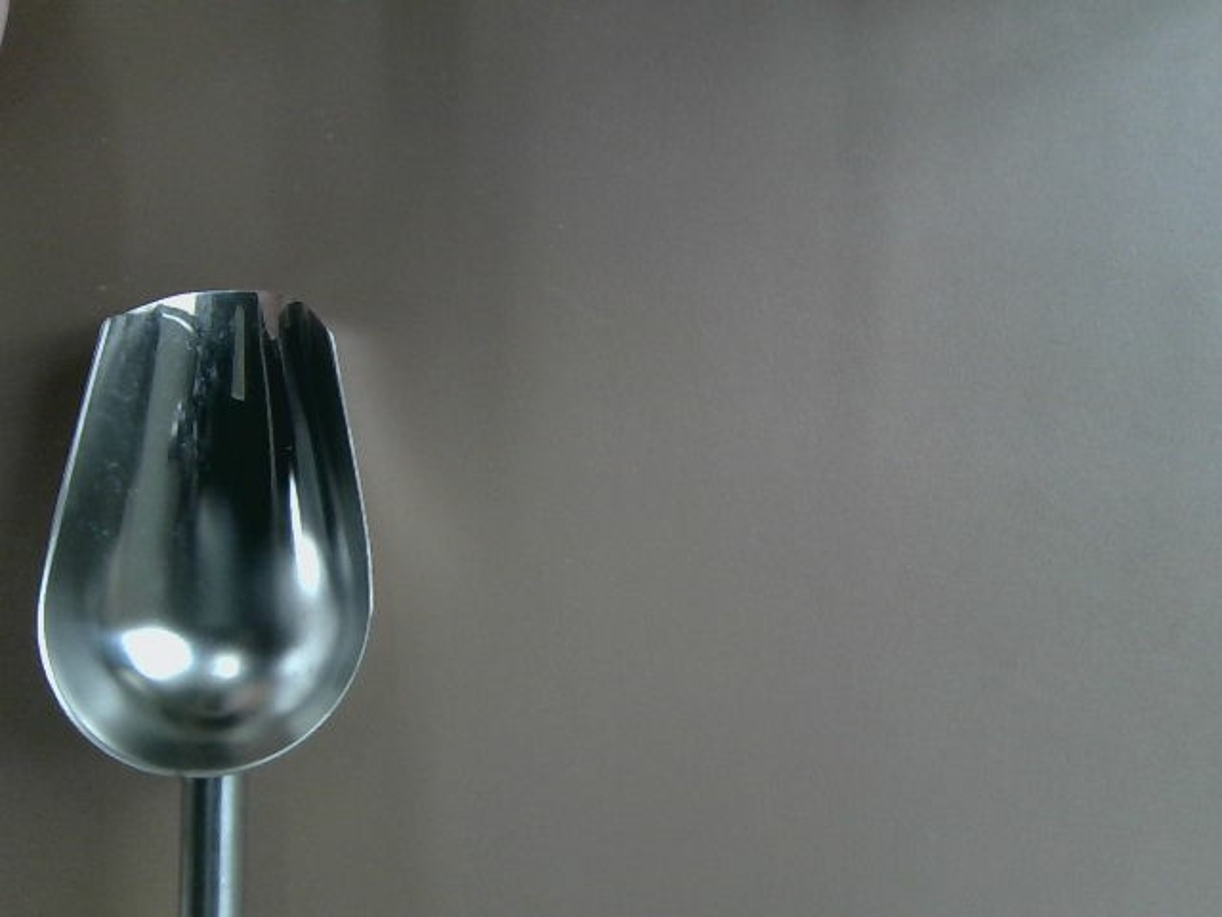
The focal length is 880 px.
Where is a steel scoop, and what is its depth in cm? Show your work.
Position in the image: (201, 575)
Edges: (44, 570), (367, 633)
Span in pixels = √((367 − 44)² + (633 − 570)²) = 329 px
Actual span ≈ 9.4 cm
Distance from the camera = focal length × actual span ÷ span in pixels = 880 × 9.4 ÷ 329 = 25.1 cm
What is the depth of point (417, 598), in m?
0.301
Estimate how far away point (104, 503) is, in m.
0.264
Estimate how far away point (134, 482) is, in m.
0.267
